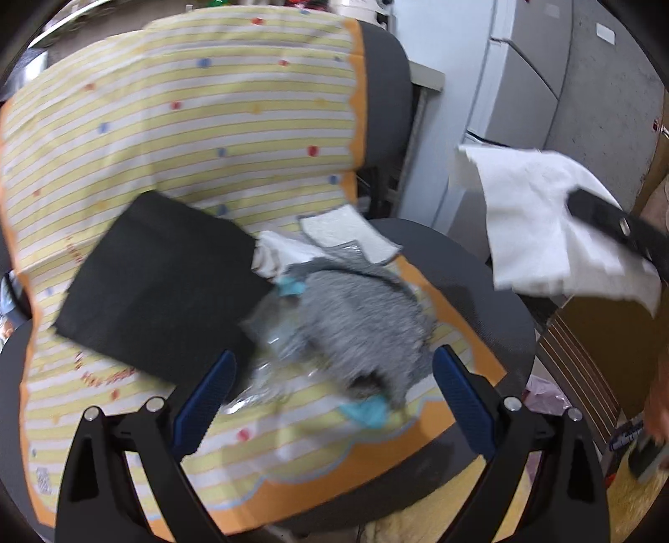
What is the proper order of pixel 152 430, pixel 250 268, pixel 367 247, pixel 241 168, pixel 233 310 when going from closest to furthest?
pixel 152 430 → pixel 233 310 → pixel 250 268 → pixel 241 168 → pixel 367 247

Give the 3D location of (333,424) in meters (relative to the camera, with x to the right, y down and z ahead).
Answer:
(0.000, 0.114, 0.184)

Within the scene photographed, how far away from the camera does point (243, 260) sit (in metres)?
0.235

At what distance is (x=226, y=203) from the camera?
0.312 m

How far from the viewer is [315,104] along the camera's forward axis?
0.283 meters

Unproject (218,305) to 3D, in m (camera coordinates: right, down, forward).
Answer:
(-0.088, 0.018, 0.183)

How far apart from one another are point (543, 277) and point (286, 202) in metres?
0.332

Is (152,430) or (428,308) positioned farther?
(428,308)

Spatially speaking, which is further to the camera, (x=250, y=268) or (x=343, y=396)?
(x=250, y=268)

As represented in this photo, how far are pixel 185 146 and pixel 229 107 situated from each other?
0.068 metres

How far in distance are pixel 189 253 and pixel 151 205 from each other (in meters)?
0.073

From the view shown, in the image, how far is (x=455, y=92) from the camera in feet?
1.461

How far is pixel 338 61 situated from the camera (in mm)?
261

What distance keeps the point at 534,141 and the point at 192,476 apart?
1069 mm

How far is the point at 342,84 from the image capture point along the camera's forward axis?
28.2cm

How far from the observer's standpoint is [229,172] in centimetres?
28.2

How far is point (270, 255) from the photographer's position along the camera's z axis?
279 mm

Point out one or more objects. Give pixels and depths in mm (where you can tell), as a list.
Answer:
- light blue scrap [367, 409]: 197 mm
- black flat bag [155, 280]: 154 mm
- grey fuzzy cloth [359, 321]
- brown cardboard box [597, 342]
- grey office chair [493, 292]
- yellow striped dotted cloth [188, 138]: 225 mm
